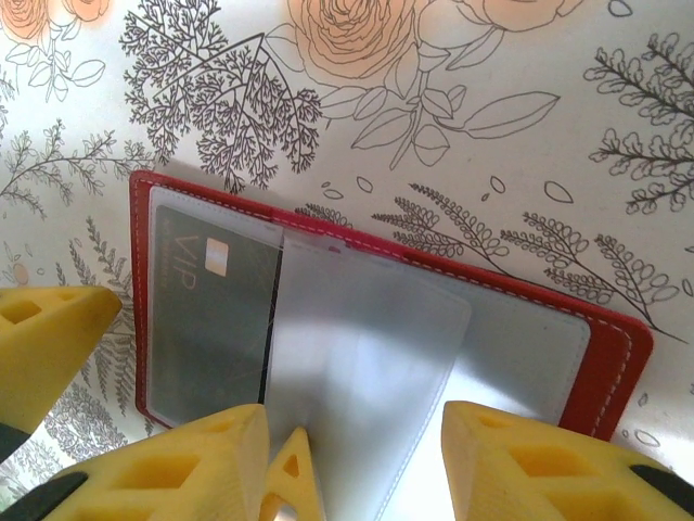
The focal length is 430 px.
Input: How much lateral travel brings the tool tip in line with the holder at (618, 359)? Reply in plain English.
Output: The sideways correction needed to align the end effector with the holder at (618, 359) is 5.9cm right.
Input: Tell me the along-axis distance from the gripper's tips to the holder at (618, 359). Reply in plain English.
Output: Looking down the gripper's axis, the fingertips are behind the holder at (618, 359) by 0.6cm.
